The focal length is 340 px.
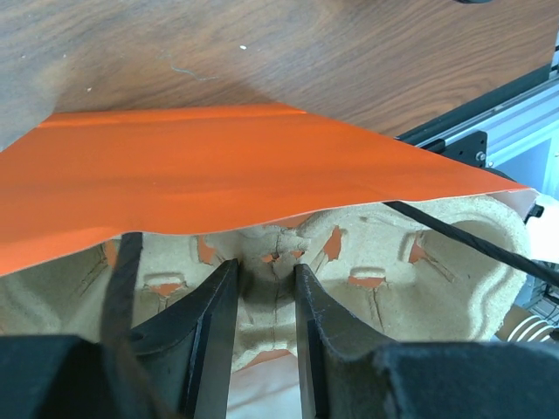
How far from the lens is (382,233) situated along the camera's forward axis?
0.18 metres

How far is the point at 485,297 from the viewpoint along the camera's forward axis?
15.6cm

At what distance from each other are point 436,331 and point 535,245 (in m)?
0.26

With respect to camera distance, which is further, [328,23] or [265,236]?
[328,23]

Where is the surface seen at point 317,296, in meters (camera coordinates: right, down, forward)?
(0.010, 0.025, 0.101)

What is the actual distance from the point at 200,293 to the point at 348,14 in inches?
13.44

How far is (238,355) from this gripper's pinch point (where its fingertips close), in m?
0.04

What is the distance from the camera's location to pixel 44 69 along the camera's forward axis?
266 millimetres

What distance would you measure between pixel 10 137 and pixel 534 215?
493mm

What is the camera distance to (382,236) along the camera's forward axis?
0.607 ft

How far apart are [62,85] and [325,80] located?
0.25m

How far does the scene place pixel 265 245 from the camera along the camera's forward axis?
137 mm

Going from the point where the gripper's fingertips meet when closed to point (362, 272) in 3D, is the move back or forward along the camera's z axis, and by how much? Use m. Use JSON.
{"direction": "forward", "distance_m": 0.049}

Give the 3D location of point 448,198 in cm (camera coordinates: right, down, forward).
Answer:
(6.5, -0.6, 13.5)

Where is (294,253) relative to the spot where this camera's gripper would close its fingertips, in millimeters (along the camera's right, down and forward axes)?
(12, -7, -7)

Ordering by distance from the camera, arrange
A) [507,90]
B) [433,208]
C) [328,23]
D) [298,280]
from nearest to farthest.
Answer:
[298,280] < [433,208] < [328,23] < [507,90]

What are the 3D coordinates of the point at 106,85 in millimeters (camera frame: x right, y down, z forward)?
(-153, -108, 288)

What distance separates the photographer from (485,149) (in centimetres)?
50.1

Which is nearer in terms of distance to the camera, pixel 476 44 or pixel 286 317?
pixel 286 317

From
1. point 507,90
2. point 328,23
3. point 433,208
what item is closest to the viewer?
point 433,208

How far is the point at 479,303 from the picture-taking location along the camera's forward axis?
6.22 inches

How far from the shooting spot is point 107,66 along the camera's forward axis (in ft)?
0.92

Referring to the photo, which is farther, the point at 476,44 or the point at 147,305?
the point at 476,44

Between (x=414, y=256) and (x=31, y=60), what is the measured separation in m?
0.31

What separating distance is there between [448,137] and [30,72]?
48.0cm

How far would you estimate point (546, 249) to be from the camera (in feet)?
1.13

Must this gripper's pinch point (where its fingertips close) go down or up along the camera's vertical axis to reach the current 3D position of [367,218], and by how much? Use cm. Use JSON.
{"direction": "up", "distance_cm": 2.1}
